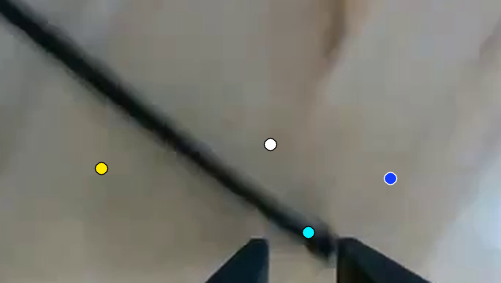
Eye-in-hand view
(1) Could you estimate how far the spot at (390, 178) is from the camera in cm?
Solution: 11.1 centimeters.
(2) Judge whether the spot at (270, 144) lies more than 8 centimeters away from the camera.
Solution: Yes.
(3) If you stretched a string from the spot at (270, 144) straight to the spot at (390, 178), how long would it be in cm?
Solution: 3.1 centimeters.
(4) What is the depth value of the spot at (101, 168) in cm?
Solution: 9.7 centimeters.
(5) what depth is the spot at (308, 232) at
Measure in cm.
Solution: 10.9 centimeters.
